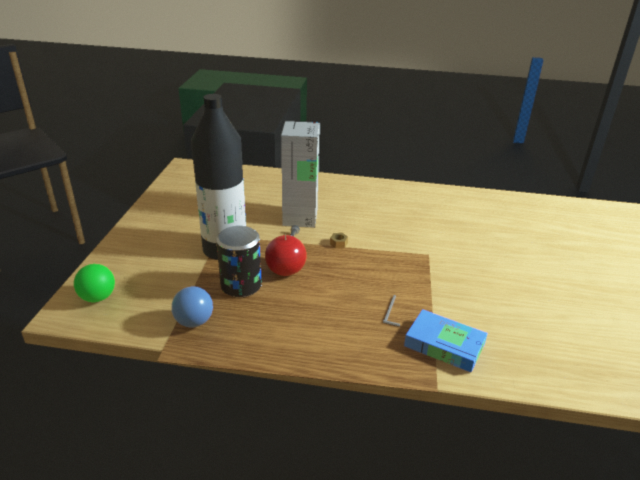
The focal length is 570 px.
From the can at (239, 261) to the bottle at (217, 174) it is 16.2 centimeters.
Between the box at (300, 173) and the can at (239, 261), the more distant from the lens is the box.
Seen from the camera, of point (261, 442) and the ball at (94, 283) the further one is point (261, 442).
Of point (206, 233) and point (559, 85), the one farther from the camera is point (559, 85).
